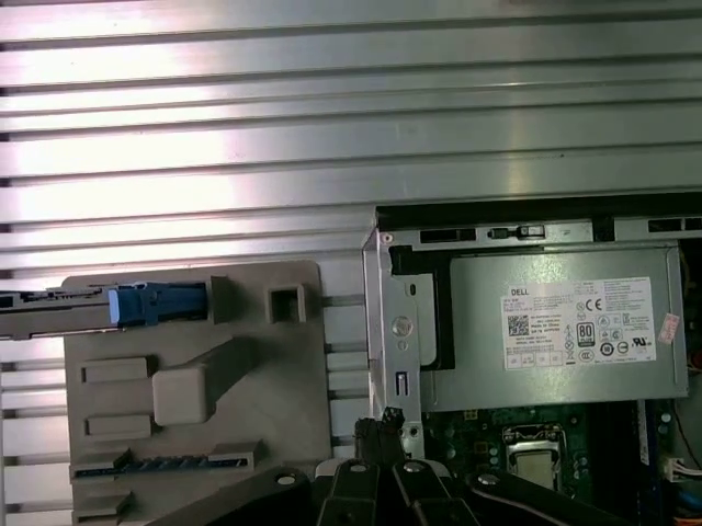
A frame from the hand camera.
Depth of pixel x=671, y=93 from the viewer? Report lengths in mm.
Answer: 380 millimeters
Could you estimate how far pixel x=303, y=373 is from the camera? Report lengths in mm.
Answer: 364 millimeters
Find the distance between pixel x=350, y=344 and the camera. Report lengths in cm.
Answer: 37.0 centimeters
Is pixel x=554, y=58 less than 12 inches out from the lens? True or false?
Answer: false
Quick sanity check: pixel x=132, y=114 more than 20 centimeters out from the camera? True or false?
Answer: true
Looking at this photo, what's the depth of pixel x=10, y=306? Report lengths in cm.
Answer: 21.7 centimeters
